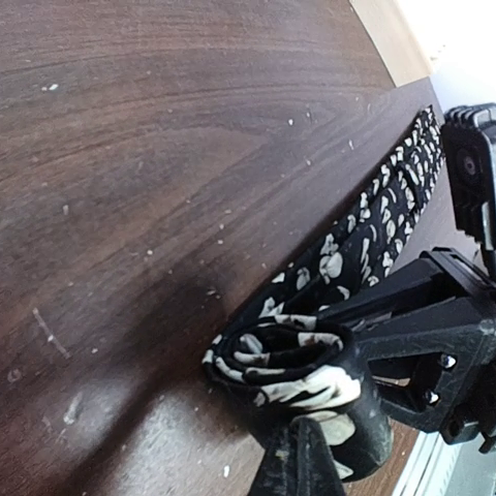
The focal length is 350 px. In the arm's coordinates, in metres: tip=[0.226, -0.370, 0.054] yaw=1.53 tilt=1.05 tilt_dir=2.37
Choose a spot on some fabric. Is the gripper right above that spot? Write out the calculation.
Fabric: at (299, 359)
Where the gripper would land: (207, 413)
Gap right in the picture ≈ -0.001 m
Gap up in the picture ≈ 0.024 m
Picture right, in the arm's axes = (cos(yaw), sin(yaw)) = (cos(1.53), sin(1.53)) = (0.041, 0.999)
Picture up, in the arm's axes = (-sin(yaw), cos(yaw)) = (-0.999, 0.041)
Move = gap right × picture right + gap up × picture up = -0.001 × (0.041, 0.999) + 0.024 × (-0.999, 0.041) = (-0.024, 0.000) m
Target = tip + move = (0.226, -0.370) + (-0.024, 0.000) = (0.202, -0.370) m
Distance to move = √((-0.024)² + 0.000²) = 0.024 m
Lined up (within 0.02 m)? 0.024 ≥ 0.02, so no
